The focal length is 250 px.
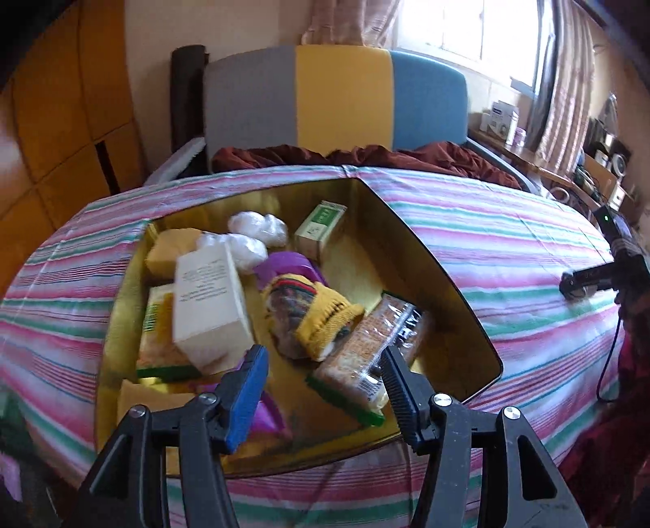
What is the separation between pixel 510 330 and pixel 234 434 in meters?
0.258

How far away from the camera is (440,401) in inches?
2.84

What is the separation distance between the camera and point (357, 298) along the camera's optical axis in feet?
0.763

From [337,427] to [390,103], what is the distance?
1.029m

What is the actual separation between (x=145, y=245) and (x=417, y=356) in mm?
303

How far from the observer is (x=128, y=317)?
17.6 centimetres

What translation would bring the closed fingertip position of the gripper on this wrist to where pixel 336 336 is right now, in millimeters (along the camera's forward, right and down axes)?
(33, 9, 0)

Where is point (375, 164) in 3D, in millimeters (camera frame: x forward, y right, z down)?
(464, 107, -246)

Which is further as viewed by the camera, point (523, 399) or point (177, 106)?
point (177, 106)

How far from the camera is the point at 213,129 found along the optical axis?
77.2cm

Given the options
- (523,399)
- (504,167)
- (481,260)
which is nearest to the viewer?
(523,399)

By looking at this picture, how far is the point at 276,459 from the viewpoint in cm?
13.7

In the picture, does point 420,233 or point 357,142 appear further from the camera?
point 357,142

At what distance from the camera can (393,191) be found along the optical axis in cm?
38.2

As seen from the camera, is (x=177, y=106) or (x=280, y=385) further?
(x=177, y=106)

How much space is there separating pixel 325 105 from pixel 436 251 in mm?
796

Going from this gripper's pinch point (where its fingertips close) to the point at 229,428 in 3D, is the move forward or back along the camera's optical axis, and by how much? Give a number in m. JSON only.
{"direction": "back", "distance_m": 0.066}

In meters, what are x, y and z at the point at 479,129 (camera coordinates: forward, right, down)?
(1.038, 0.911, -0.904)

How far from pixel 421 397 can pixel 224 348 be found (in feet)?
0.433

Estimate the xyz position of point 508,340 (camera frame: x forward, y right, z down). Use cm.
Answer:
(19.1, 18.2, 5.6)

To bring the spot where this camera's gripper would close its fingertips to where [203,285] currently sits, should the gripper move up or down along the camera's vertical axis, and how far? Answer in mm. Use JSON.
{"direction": "up", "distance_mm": 34}

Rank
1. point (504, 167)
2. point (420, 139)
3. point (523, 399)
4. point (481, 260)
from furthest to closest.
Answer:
point (420, 139)
point (504, 167)
point (481, 260)
point (523, 399)

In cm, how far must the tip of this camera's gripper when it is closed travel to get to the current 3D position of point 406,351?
7.2

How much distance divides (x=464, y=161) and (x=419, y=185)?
0.368 metres

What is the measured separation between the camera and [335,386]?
0.474 ft

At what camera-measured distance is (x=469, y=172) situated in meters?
0.613

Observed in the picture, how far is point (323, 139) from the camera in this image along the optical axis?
2.749 ft
